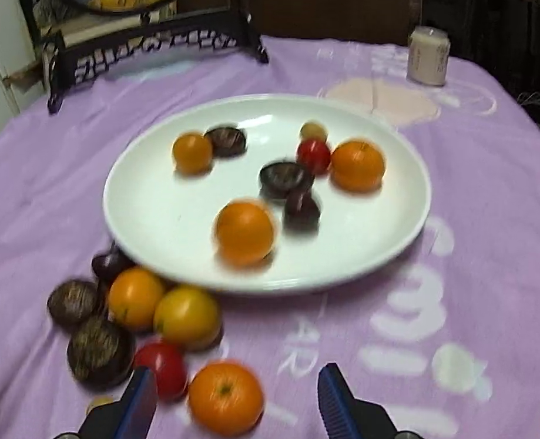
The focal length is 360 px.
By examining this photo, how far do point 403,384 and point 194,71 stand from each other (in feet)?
1.885

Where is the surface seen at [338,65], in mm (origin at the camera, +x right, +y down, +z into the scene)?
(119, -267, 577)

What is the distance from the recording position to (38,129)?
1.604 feet

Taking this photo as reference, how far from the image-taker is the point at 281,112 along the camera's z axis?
1.242ft

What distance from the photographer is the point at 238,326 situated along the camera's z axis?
0.696 feet

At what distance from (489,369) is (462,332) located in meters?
0.031

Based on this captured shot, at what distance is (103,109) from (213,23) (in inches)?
10.55

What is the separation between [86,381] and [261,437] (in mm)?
104

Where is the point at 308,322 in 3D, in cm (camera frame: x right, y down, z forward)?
(2.4, 6.2, 21.2)

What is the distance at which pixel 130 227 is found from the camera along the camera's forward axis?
0.829 ft

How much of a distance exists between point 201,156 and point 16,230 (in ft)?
0.647

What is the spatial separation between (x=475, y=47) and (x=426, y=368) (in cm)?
341.0

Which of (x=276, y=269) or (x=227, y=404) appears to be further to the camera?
(x=276, y=269)

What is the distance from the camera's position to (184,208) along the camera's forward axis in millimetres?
289

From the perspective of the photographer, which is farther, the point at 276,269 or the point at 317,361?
the point at 276,269

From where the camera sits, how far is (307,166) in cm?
28.7

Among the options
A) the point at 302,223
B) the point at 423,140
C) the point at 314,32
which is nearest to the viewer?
the point at 302,223

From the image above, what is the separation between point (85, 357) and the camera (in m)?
0.173

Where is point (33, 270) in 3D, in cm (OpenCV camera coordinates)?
(-19.3, 3.5, 25.0)

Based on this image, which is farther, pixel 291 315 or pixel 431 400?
pixel 291 315

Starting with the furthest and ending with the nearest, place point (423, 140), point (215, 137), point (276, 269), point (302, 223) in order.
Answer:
1. point (423, 140)
2. point (215, 137)
3. point (302, 223)
4. point (276, 269)

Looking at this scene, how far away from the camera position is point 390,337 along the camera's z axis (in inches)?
7.92

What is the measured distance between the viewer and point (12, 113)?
4.135ft
